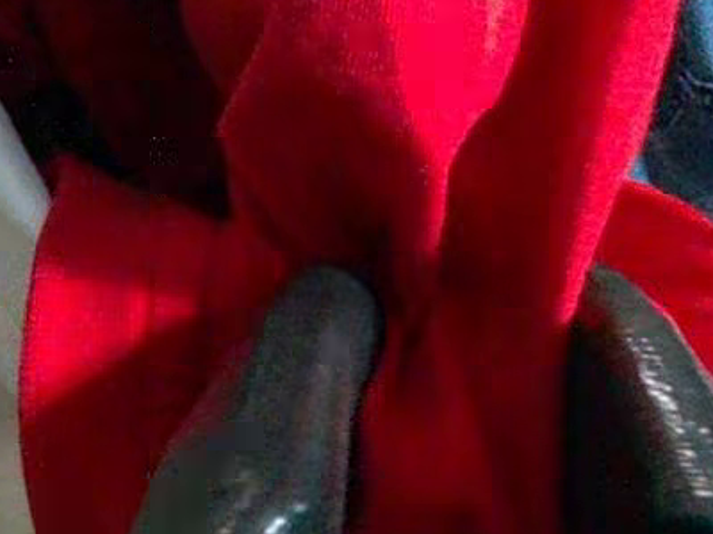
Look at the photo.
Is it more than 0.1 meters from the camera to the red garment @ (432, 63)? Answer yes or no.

no

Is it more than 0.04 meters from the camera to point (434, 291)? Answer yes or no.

yes

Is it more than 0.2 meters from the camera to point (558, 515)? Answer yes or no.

no

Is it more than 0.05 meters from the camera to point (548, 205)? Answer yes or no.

yes

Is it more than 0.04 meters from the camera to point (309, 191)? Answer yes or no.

yes

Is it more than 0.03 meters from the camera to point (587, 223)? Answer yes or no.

yes

